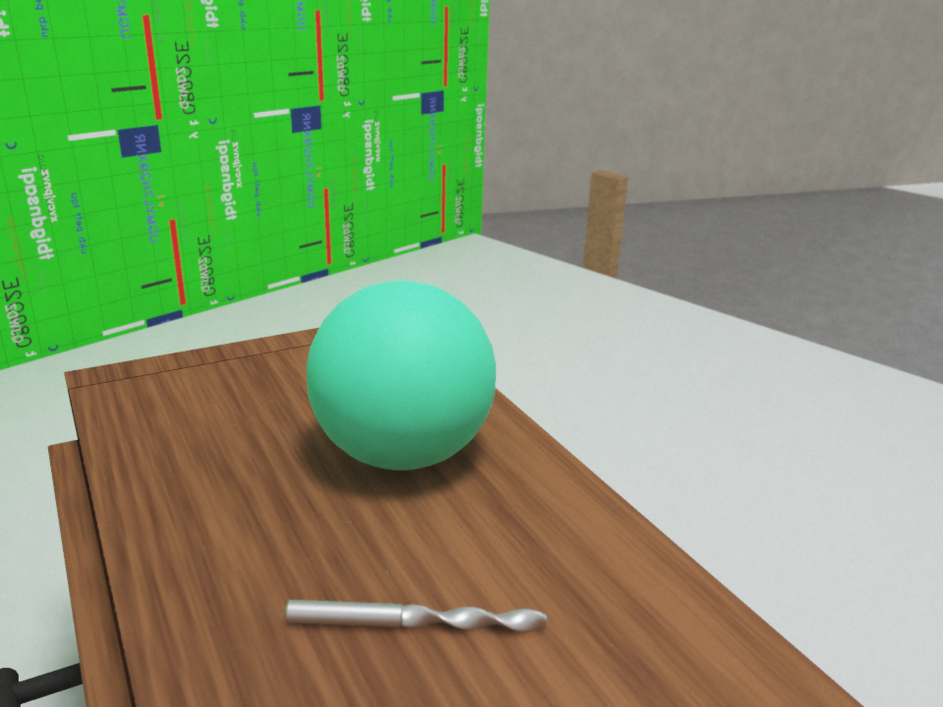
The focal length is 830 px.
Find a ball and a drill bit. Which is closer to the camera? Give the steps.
Ball: pixel (401, 375), depth ≈ 26.1 cm
Drill bit: pixel (407, 616), depth ≈ 22.9 cm
Comparison: 22.9 < 26.1
Closer to the camera: drill bit
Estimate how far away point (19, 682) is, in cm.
30.8
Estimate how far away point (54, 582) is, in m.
0.480
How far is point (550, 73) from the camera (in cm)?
336.9
